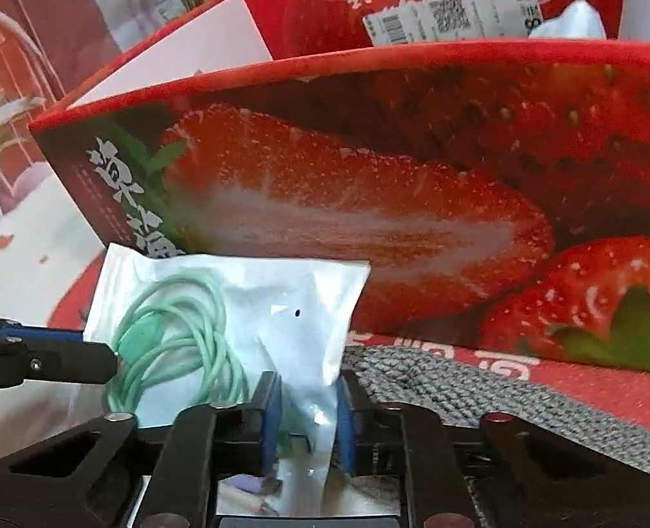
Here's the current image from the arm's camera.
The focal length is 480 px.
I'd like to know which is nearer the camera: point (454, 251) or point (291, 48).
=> point (454, 251)
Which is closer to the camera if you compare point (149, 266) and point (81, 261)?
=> point (149, 266)
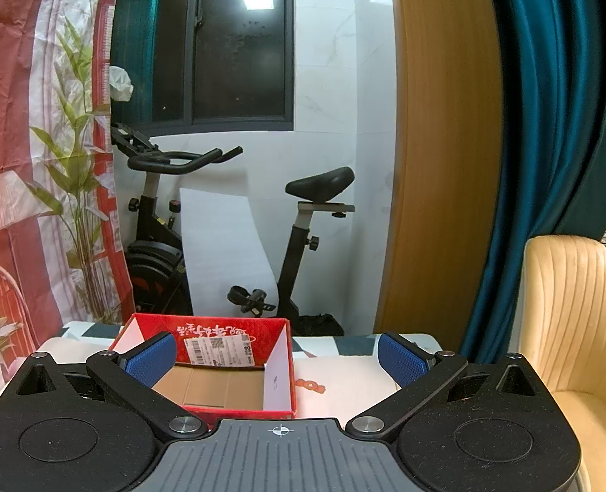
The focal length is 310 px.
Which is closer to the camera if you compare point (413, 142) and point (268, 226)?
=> point (413, 142)
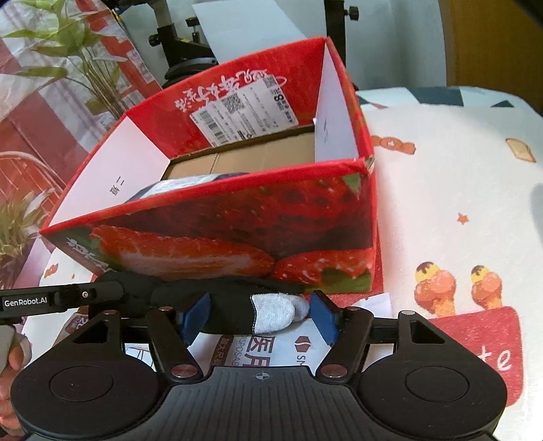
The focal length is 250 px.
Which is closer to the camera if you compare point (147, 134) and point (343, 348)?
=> point (343, 348)
